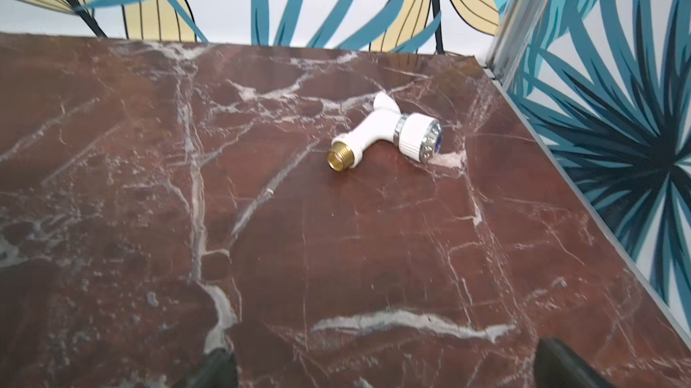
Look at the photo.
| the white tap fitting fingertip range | 0.203m |
